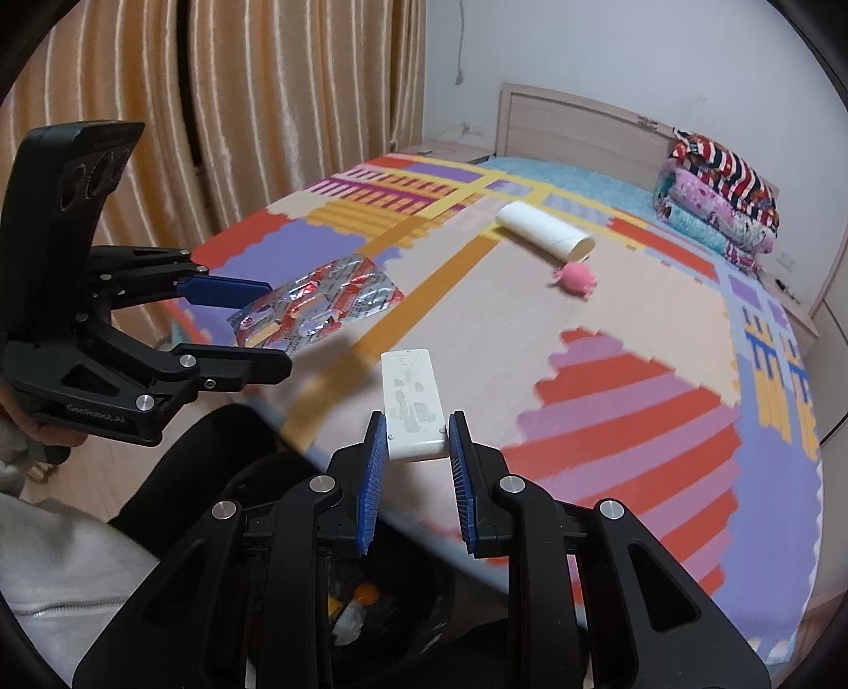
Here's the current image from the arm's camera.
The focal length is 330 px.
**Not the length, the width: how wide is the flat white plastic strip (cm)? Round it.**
2 cm

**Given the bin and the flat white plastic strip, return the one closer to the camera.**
the flat white plastic strip

